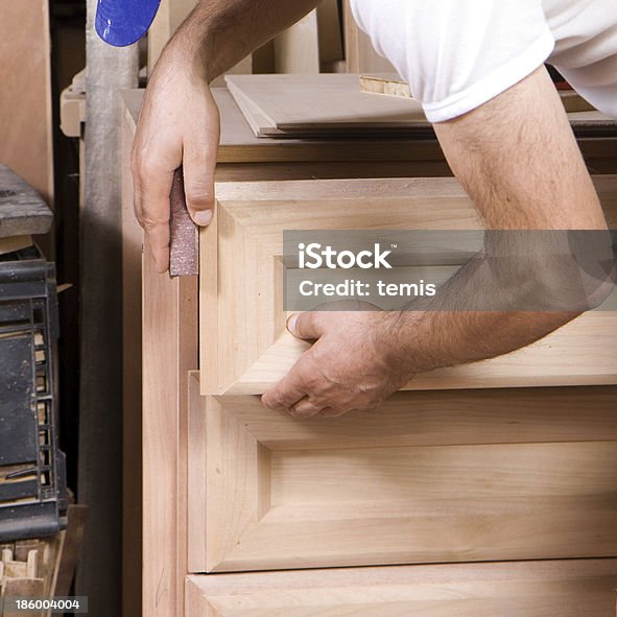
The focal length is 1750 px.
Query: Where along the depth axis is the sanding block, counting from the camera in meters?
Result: 1.42 metres
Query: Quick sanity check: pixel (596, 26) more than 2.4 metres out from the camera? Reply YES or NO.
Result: NO
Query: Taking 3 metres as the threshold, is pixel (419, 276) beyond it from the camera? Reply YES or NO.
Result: NO
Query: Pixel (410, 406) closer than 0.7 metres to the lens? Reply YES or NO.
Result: NO
